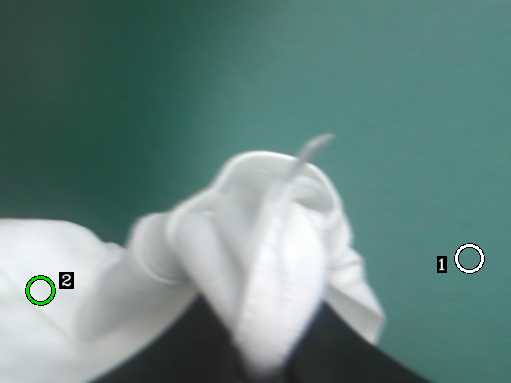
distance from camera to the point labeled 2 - 0.245m
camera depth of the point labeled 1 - 0.262m
